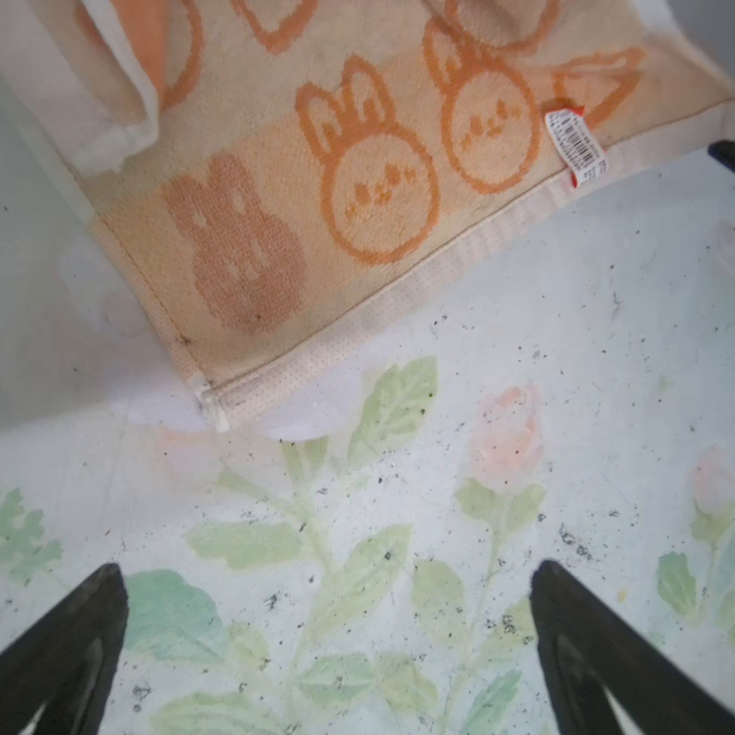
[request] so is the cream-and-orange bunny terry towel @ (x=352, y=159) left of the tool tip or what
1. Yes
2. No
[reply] 2. No
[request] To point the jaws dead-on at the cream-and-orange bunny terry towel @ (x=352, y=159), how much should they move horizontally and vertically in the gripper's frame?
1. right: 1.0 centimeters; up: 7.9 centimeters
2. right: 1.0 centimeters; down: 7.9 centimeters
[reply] 1. right: 1.0 centimeters; up: 7.9 centimeters
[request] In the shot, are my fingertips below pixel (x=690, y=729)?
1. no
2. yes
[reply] 1. no
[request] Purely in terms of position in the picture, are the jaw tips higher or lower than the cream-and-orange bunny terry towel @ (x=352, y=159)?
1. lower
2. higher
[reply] 1. lower
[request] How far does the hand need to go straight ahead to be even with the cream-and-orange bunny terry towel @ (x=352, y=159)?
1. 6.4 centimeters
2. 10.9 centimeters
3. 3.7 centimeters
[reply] 2. 10.9 centimeters
